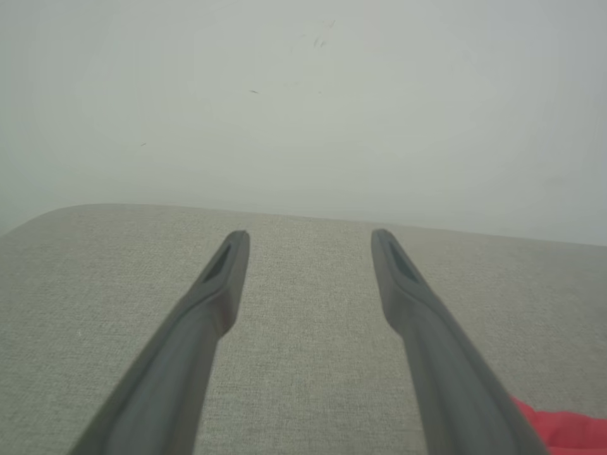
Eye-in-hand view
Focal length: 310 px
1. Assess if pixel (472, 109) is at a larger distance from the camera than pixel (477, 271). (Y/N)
Y
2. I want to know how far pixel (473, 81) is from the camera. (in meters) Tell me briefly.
In this image, the depth of pixel (473, 81) is roughly 0.540 metres.
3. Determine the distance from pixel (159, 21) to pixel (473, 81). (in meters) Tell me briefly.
The segment joining pixel (159, 21) and pixel (473, 81) has a length of 0.559 metres.
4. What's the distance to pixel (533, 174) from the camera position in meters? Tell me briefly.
The depth of pixel (533, 174) is 0.617 metres.
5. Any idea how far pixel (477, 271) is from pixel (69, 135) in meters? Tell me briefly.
A string stretched from pixel (477, 271) to pixel (69, 135) would measure 0.753 metres.
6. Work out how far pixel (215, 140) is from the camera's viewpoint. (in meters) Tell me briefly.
Looking through the camera, pixel (215, 140) is about 0.608 metres away.
